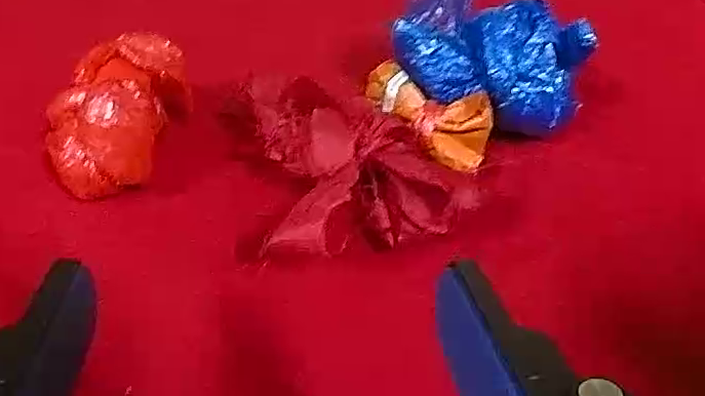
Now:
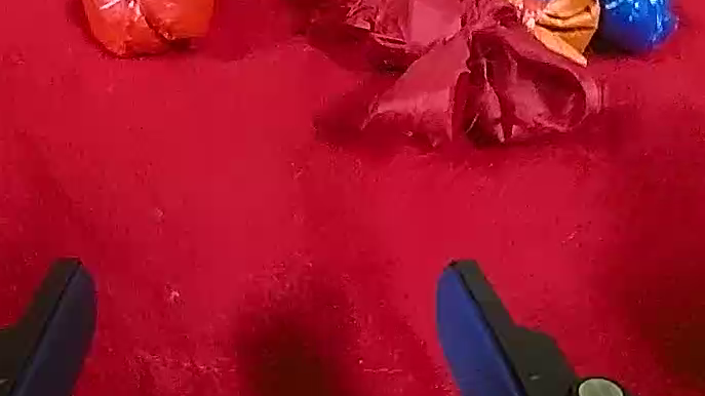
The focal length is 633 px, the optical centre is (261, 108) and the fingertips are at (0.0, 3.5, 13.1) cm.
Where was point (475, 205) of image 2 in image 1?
[371, 302]
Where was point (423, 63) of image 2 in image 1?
[322, 187]
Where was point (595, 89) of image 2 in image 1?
[472, 194]
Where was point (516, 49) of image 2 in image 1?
[398, 171]
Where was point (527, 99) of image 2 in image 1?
[414, 207]
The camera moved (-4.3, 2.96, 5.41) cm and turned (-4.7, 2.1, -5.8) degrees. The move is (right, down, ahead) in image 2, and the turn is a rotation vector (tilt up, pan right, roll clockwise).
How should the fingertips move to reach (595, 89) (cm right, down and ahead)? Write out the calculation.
Same point in image 1: (472, 194)
Lens distortion: too large to triangulate
Depth: about 19.9 cm
Right of the camera: about 11.7 cm
Down from the camera: about -0.7 cm
From the fingertips = (right, down, depth) - fingertips = (11.7, -0.7, 19.9) - (0.0, 3.5, 13.1) = (11.7, -4.2, 6.8) cm
Is that point where the fingertips would close? no
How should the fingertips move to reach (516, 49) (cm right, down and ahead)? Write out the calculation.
Same point in image 1: (398, 171)
Lens distortion: too large to triangulate
Depth: about 20.5 cm
Right of the camera: about 8.8 cm
Down from the camera: about -2.0 cm
From the fingertips = (right, down, depth) - fingertips = (8.8, -2.0, 20.5) - (0.0, 3.5, 13.1) = (8.8, -5.5, 7.4) cm
Is that point where the fingertips would close? no
